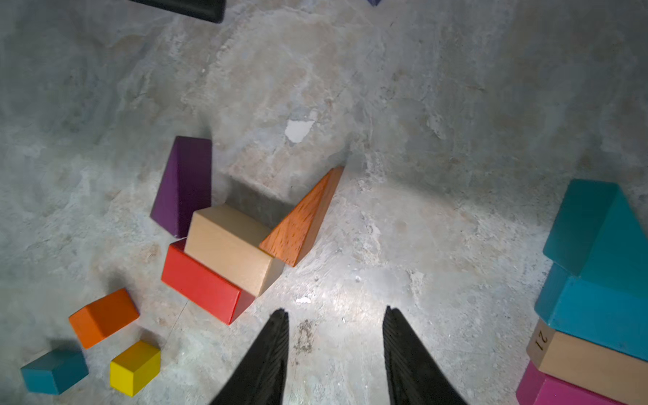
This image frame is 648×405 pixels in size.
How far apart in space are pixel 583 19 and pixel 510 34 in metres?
0.032

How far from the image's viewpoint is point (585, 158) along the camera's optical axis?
123mm

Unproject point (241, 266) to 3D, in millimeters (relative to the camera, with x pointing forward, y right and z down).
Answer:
(153, -50, 37)

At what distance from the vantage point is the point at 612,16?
0.372 ft

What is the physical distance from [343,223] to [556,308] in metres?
0.119

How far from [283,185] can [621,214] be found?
0.567 ft

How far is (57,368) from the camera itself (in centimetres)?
23.9

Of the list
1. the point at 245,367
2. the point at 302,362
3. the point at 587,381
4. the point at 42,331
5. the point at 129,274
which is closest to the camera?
the point at 245,367

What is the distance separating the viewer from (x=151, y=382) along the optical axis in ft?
0.742

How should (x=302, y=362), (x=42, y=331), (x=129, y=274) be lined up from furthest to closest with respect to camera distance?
(x=42, y=331) > (x=129, y=274) > (x=302, y=362)

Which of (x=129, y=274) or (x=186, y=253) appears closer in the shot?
(x=186, y=253)

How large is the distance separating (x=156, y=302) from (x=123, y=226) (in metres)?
0.066

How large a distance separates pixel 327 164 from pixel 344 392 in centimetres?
15.1

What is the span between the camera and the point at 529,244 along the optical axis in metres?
0.134

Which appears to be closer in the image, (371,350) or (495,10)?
(495,10)

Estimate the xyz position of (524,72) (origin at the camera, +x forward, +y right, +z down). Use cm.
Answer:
(12.6, 10.6, -6.4)

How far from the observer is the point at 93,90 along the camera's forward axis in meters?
0.203

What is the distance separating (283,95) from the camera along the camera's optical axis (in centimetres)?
16.1

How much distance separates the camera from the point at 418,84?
0.458ft

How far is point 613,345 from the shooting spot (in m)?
0.117

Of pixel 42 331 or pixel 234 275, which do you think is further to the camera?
pixel 42 331

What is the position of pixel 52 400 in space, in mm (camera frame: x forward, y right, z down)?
(266, -281, 191)

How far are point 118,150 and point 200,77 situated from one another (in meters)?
0.094
